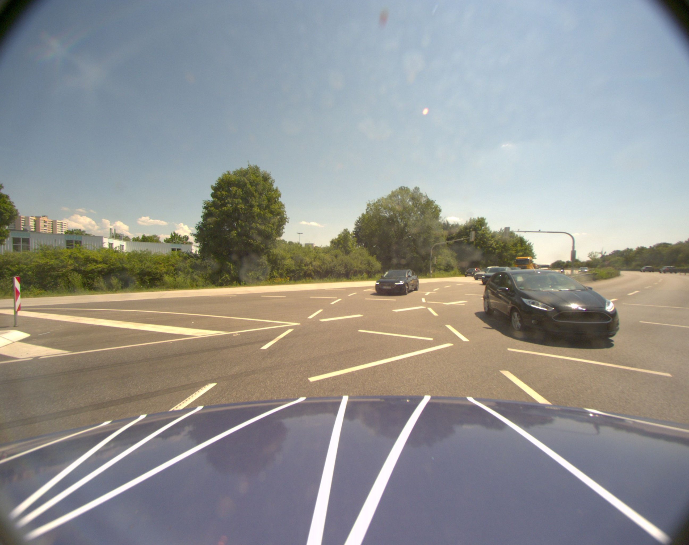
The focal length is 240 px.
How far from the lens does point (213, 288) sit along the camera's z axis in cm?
2166

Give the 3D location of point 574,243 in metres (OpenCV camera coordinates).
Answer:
(24.36, -3.34, 25.76)

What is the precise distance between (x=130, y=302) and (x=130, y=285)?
36.5ft

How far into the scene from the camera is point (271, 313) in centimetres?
933

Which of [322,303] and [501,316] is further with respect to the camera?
[322,303]

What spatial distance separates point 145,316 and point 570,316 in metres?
13.0

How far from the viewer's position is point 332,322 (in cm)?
771

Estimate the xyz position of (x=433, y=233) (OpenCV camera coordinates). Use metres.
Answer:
(14.18, -6.76, 38.95)

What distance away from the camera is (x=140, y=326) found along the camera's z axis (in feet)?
24.7

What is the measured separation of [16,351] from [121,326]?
2127mm

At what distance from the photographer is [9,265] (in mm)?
18439

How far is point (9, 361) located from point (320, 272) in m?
26.0

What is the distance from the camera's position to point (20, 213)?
1986 cm

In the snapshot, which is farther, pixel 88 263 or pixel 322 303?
pixel 88 263

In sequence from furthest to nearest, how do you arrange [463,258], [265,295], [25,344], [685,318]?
[463,258]
[265,295]
[685,318]
[25,344]

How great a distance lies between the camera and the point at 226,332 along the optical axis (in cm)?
677

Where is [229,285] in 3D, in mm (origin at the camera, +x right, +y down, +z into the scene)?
(-11756, 1053, 24375)

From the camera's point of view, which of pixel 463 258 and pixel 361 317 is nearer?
pixel 361 317

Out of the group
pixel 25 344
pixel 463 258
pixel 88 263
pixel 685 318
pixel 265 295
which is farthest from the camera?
pixel 463 258

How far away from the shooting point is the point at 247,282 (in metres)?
25.4

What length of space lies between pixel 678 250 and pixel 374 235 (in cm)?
9541

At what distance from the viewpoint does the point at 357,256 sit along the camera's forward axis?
34.9 m

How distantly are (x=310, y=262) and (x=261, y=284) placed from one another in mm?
8071
